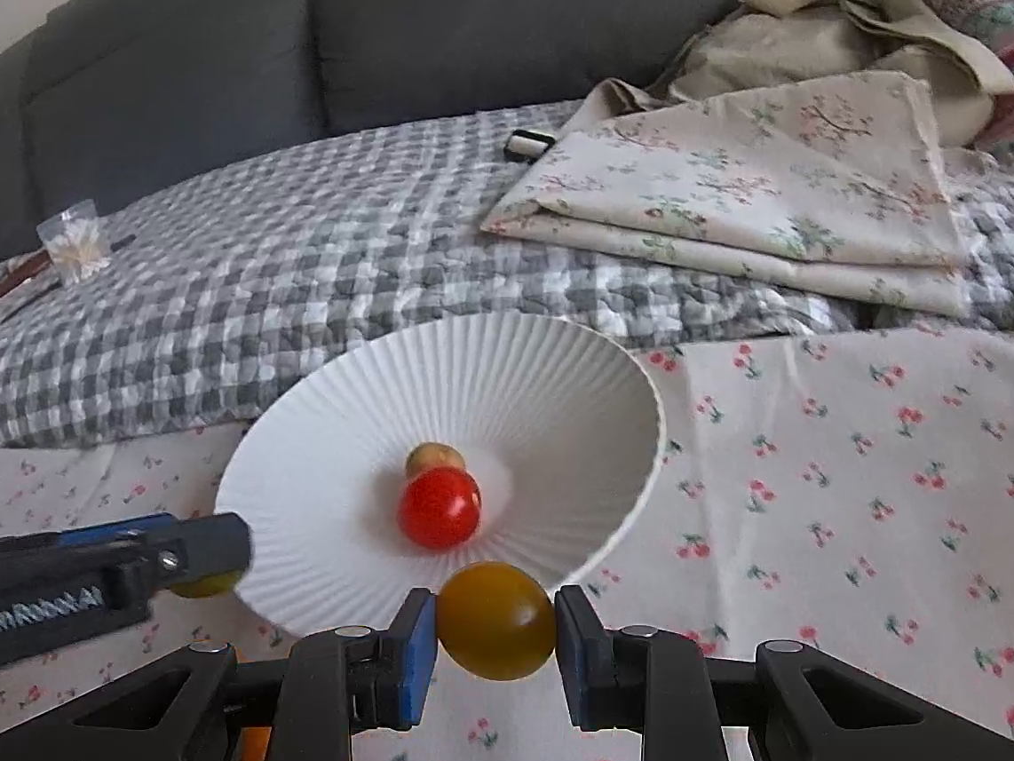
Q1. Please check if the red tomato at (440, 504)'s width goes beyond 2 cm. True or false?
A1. true

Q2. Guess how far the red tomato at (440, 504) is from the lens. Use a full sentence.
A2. The red tomato at (440, 504) sits 28.9 cm from the camera.

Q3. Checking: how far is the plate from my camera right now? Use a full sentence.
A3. Relative to the camera, the plate sits at a depth of 33.0 cm.

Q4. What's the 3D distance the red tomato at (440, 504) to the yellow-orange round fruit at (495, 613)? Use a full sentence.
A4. The distance separating the red tomato at (440, 504) and the yellow-orange round fruit at (495, 613) is roughly 16.3 cm.

